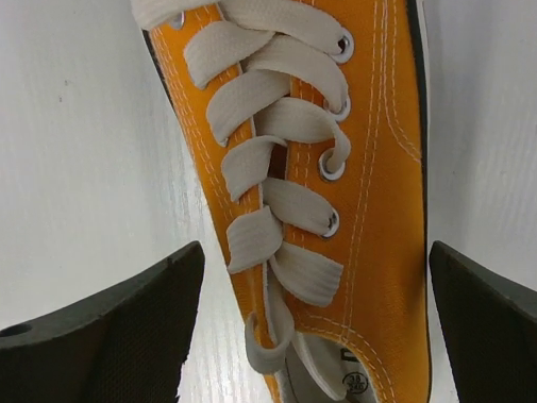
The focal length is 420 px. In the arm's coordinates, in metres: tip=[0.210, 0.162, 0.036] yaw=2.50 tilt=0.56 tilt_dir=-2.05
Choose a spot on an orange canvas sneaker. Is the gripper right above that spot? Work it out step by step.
Orange canvas sneaker: at (376, 150)
Spot straight below the gripper: (314, 251)
Error right in the image ≈ 0.020 m
Error up in the image ≈ 0.042 m
Image right, in the arm's axes = (cos(yaw), sin(yaw)) = (cos(2.50), sin(2.50)) = (-0.801, 0.598)
Image up, in the arm's axes = (-sin(yaw), cos(yaw)) = (-0.598, -0.801)
Move = error right * image right + error up * image up = 0.020 * (-0.801, 0.598) + 0.042 * (-0.598, -0.801) = (-0.041, -0.022) m
Goal = tip + move = (0.210, 0.162) + (-0.041, -0.022) = (0.169, 0.140) m
Distance to move = sqrt((-0.041)^2 + (-0.022)^2) = 0.047 m
Lined up (within 0.02 m)? 0.047 >= 0.02, so no
